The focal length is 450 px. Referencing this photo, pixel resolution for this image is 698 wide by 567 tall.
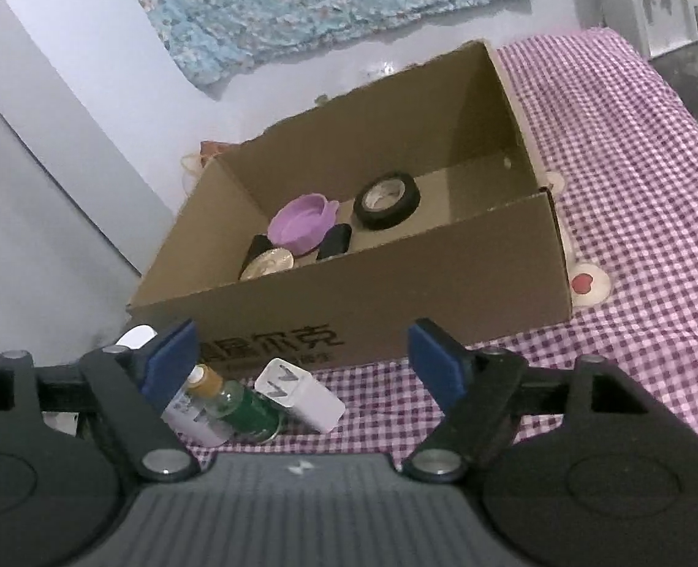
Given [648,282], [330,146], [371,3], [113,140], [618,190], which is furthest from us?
[371,3]

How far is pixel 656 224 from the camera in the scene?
0.940 feet

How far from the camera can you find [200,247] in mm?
427

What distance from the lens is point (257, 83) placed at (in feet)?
4.978

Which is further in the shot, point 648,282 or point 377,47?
point 377,47

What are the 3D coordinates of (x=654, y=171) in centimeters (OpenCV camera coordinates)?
(25.9, -8.1, 31.2)

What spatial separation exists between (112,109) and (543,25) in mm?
1419

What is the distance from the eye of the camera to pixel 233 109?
159.3 centimetres

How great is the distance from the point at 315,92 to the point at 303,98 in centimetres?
5.6

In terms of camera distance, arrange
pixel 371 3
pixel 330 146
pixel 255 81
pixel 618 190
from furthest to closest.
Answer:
1. pixel 255 81
2. pixel 371 3
3. pixel 330 146
4. pixel 618 190

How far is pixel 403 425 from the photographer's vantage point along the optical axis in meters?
0.294

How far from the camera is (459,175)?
1.417 feet

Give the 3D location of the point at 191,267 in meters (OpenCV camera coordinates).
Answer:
(-0.146, -0.013, 0.411)

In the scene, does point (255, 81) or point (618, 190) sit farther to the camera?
point (255, 81)

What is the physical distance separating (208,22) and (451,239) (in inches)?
59.31

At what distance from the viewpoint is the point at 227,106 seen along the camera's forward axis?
62.51 inches

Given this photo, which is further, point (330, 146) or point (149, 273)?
point (330, 146)

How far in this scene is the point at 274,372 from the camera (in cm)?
31.3

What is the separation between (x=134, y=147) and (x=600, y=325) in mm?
1216

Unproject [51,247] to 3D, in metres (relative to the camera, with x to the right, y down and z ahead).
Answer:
(-0.889, -0.084, 1.165)

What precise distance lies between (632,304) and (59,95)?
4.150ft

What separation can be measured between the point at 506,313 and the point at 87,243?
1.365 metres

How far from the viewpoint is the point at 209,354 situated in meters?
0.367
